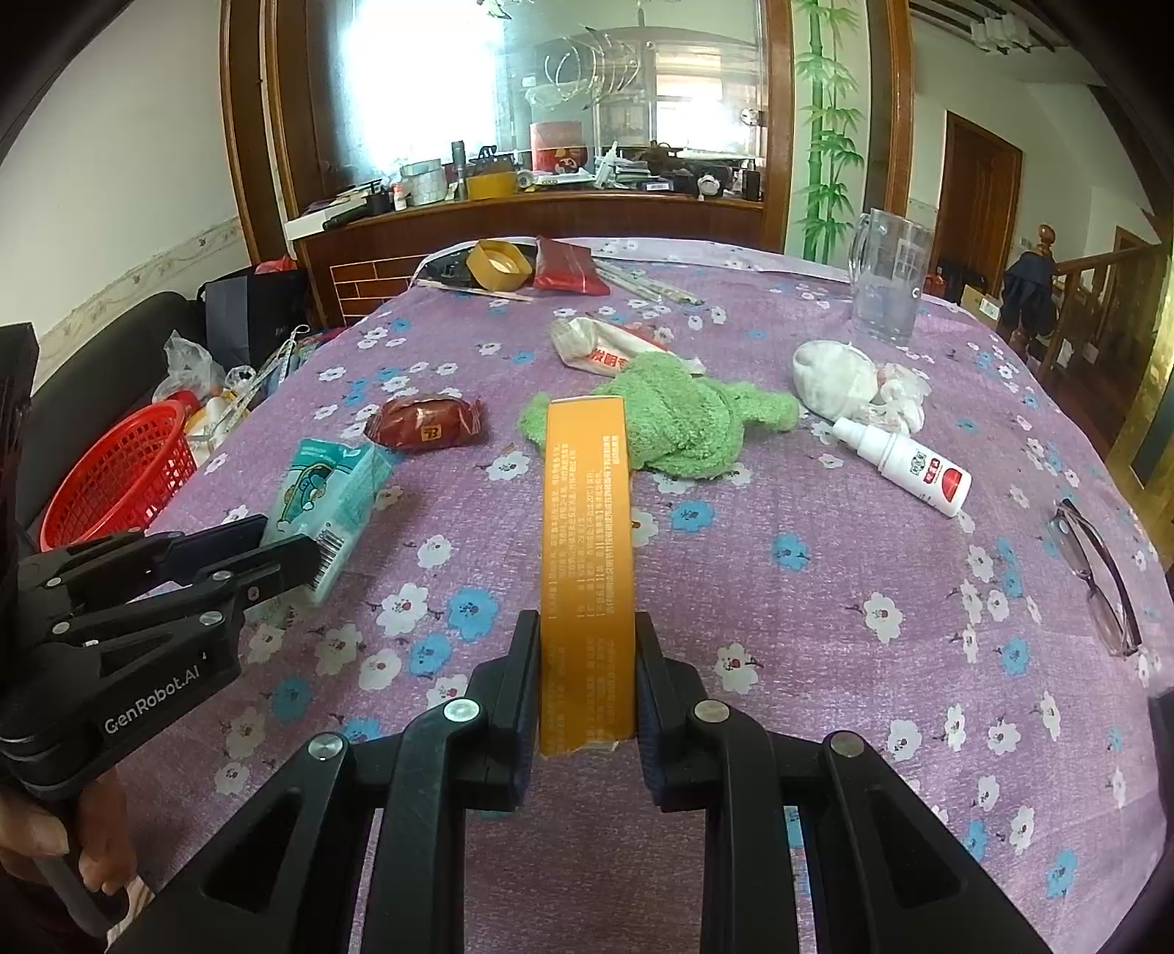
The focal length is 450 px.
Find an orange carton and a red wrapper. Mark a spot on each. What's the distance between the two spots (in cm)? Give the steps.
Orange carton: pixel (588, 604), depth ≈ 10.8 cm
Red wrapper: pixel (430, 422), depth ≈ 24.8 cm
Offset across the image ≈ 11.4 cm
Depth offset = 24.8 − 10.8 = 14.0 cm
Total distance = √(offset across the image² + depth offset²) = √(11.4² + 14.0²) = 18.1 cm
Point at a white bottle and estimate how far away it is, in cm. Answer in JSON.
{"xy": [902, 461], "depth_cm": 21.6}
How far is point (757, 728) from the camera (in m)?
0.072
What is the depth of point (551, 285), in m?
0.453
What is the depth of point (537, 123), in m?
0.740
